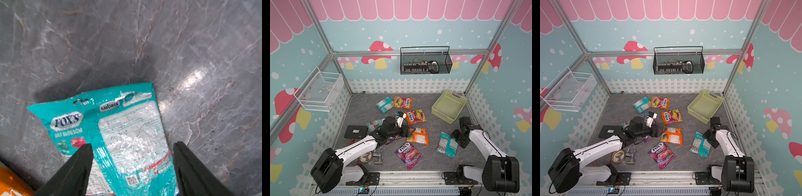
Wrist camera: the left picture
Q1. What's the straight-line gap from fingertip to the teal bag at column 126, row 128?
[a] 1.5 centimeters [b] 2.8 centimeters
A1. b

